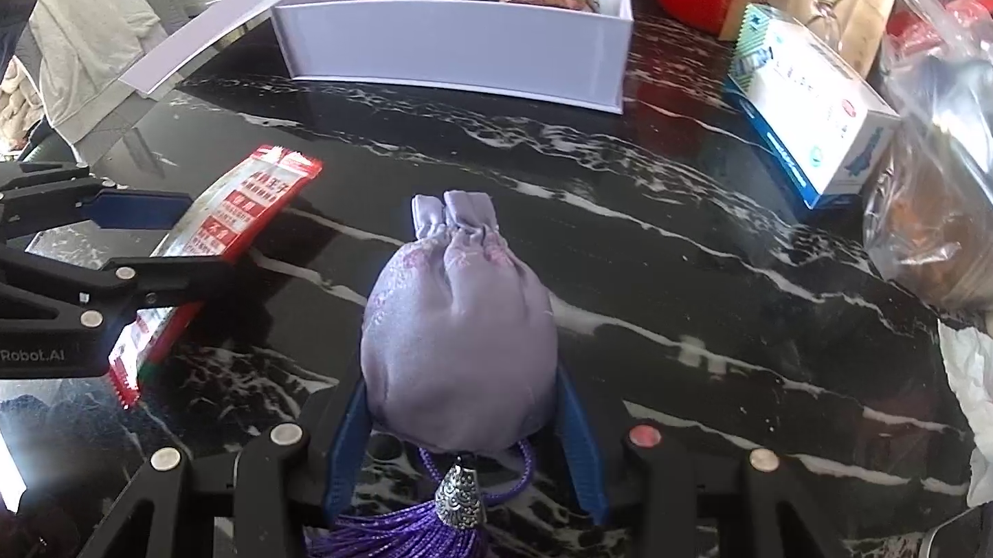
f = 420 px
Prompt: How wide should I open the fingers to get around the lilac pouch?
A: 1.9 inches
B: 1.1 inches
Response: A

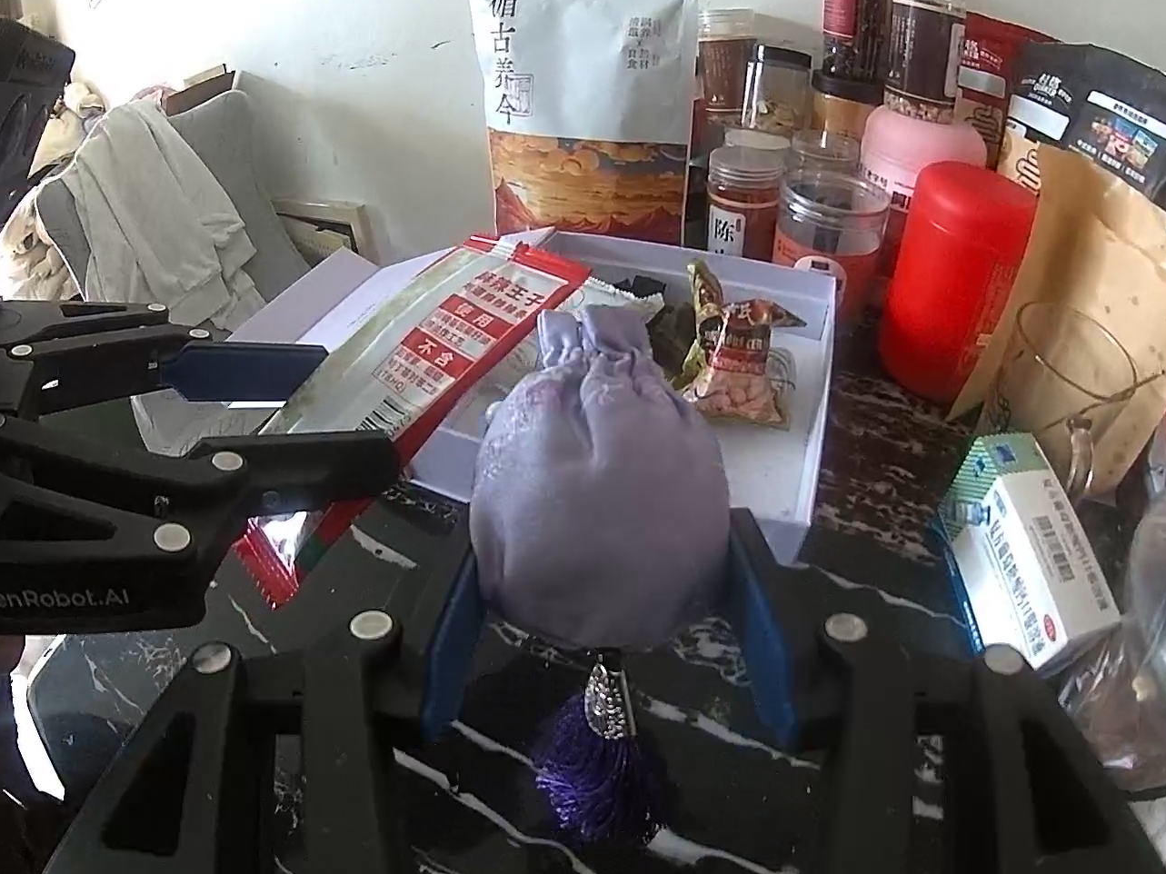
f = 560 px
Prompt: How wide should I open the fingers to get around the lilac drawstring pouch @ (601, 494)?
A: 1.9 inches
B: 3.2 inches
Response: A

